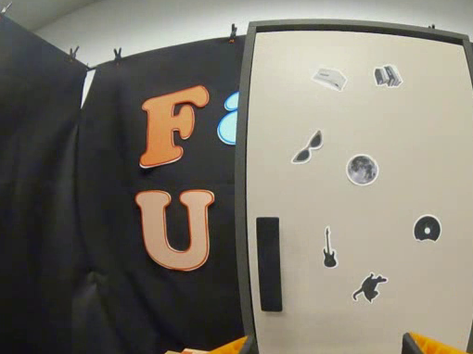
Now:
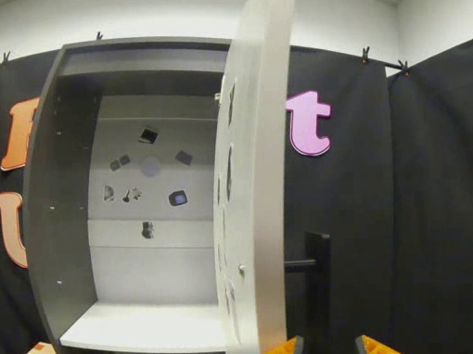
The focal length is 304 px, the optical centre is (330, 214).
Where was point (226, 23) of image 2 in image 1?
[371, 19]
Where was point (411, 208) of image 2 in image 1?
out of view
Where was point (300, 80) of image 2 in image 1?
hidden
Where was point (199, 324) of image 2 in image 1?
hidden
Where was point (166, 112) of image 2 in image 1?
hidden
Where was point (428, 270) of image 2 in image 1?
out of view
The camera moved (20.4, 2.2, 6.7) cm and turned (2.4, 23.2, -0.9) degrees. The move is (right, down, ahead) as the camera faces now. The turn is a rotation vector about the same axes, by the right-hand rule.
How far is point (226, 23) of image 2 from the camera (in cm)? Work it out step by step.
In image 1: (371, 19)
Lens distortion: too large to triangulate
Depth by eye ≈ 100.8 cm
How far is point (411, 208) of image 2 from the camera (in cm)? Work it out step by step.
In image 1: out of view, so can't triangulate
Depth by eye ≈ 123.2 cm
